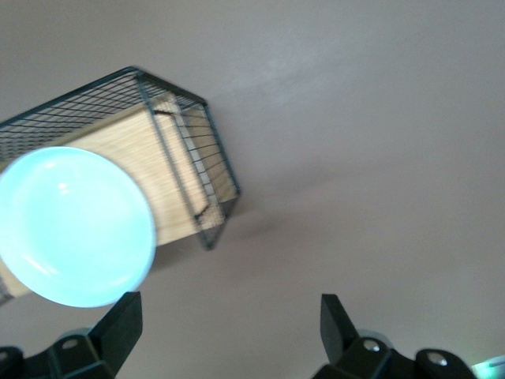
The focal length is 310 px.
1. Estimate the left/right move needed to align the gripper with the light blue plate seen at 77,232.
A. 0.191 metres right B. 0.191 metres left
B. 0.191 metres left
2. For this image, determine the depth of the light blue plate seen at 77,232.
A. 0.624 metres B. 0.349 metres
B. 0.349 metres
